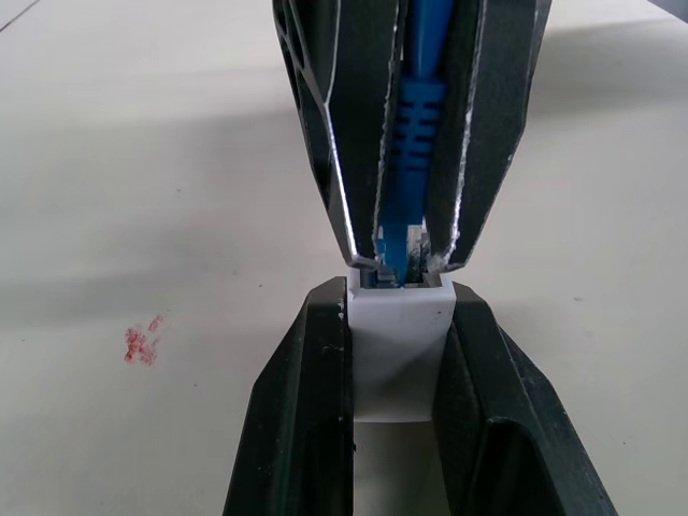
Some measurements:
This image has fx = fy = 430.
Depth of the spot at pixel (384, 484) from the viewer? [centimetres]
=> That's 8 cm.
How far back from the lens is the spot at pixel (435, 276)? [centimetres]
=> Somewhere near 7 cm.
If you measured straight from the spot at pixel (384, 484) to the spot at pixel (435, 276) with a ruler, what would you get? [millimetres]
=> Somewhere around 43 mm.
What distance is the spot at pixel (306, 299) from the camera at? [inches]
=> 3 in.
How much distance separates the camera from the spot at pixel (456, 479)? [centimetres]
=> It's 7 cm away.
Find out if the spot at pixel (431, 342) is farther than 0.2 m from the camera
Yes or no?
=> no
